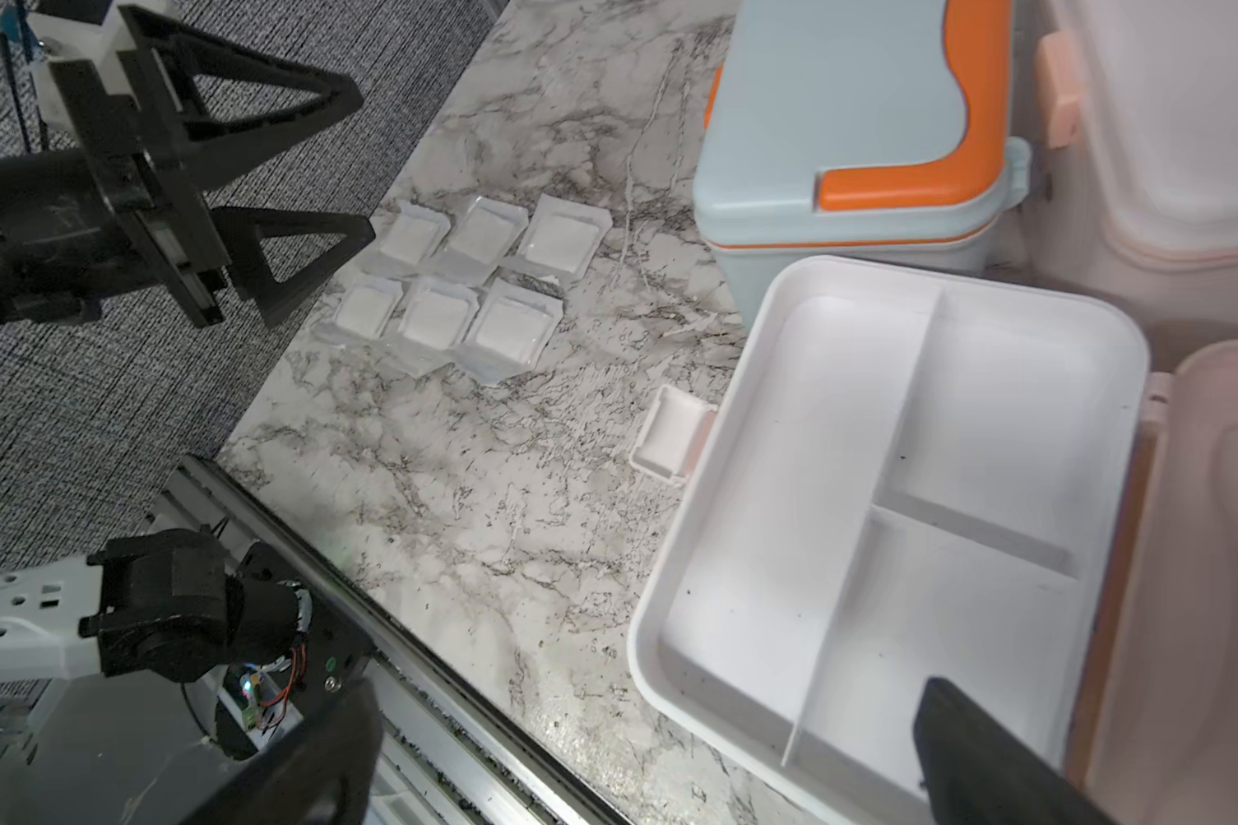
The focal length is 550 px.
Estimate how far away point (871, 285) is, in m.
0.281
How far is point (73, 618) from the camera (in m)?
0.355
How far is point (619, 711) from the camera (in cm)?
37.0
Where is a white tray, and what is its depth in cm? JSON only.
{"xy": [888, 479], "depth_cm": 25.7}
